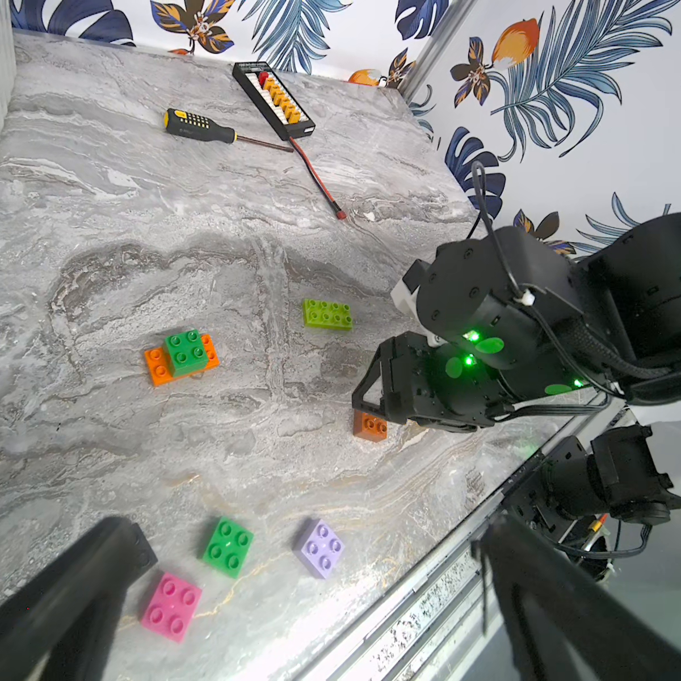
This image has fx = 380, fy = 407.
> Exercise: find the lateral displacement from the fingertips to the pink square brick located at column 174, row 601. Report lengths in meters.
left: 0.100
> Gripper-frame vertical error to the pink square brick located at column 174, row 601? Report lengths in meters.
down: 0.207
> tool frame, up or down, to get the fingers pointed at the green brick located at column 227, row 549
down
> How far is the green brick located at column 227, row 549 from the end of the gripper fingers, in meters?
0.251
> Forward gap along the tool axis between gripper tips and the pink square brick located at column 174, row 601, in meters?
0.099
